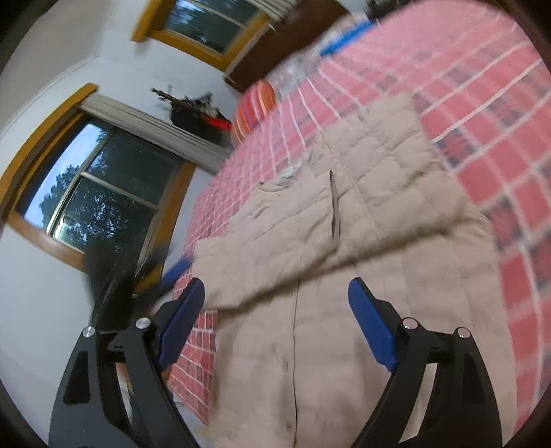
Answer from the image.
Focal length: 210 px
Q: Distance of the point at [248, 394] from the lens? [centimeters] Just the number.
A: 25.6
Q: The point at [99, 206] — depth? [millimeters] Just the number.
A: 1407
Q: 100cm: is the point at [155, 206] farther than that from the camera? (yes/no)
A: yes
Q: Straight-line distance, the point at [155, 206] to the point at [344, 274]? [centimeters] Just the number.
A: 204.2
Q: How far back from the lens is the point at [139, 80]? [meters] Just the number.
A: 1.799
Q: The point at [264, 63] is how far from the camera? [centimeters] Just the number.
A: 208.9
